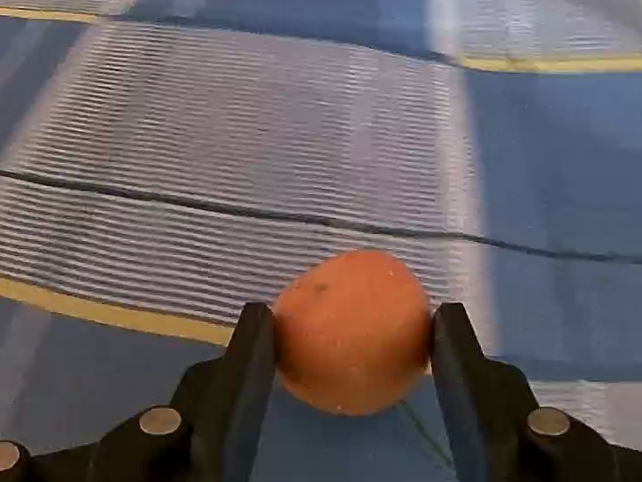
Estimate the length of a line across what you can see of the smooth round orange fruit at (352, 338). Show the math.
Real size ≈ 3.9 cm
Edge pixels: (346, 252), (359, 415)
Apparent size = √((359 − 346)² + (415 − 252)²) = 164 px
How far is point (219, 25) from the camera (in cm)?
26.2
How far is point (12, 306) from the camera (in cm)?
14.6
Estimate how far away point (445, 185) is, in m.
0.205
